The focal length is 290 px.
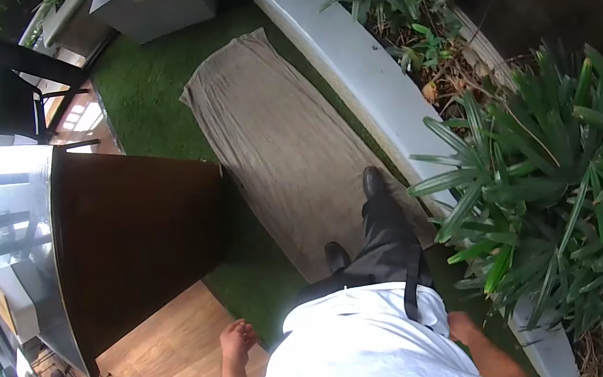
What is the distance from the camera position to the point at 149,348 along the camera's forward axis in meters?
1.453

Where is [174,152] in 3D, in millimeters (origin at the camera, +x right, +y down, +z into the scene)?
(-671, -183, 1380)

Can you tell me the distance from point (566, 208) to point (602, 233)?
7.50 inches

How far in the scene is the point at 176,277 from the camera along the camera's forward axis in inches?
43.86

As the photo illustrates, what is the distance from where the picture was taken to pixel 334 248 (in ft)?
4.151

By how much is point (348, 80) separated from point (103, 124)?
166.2 cm

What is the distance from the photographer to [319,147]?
127.2 centimetres

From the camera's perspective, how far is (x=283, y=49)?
1264 mm

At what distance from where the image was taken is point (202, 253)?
123.0cm

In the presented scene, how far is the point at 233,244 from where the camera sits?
1.311m

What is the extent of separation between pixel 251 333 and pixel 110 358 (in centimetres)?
189.5

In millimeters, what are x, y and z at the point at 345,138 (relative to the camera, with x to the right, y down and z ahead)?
(195, -223, 1247)

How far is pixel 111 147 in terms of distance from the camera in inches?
55.82

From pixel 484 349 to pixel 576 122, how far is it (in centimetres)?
46.4

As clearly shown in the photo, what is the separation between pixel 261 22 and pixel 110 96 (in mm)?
1065

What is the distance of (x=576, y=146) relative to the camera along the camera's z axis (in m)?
0.297

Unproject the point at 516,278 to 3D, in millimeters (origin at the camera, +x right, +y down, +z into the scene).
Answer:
(385, 170, 390)
